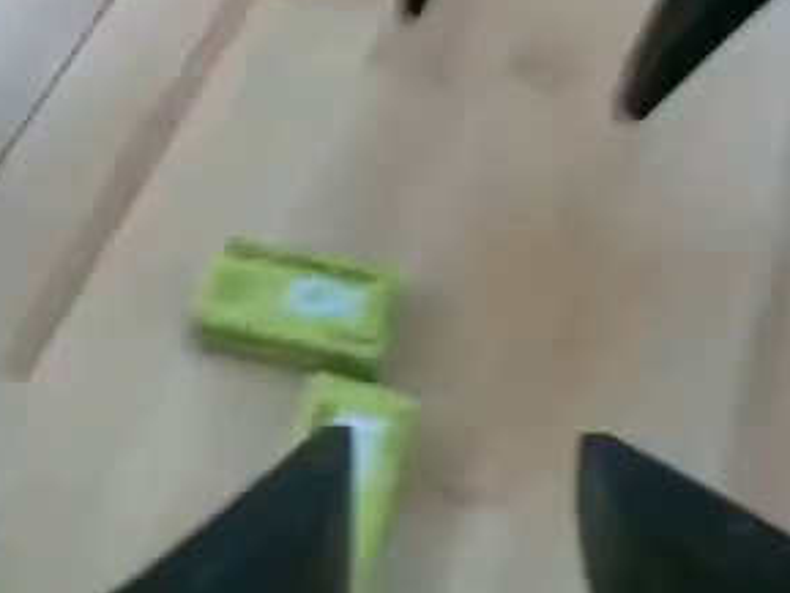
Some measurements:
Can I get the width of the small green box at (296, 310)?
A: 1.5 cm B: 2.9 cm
B
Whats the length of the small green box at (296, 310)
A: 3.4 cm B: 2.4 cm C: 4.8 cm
C
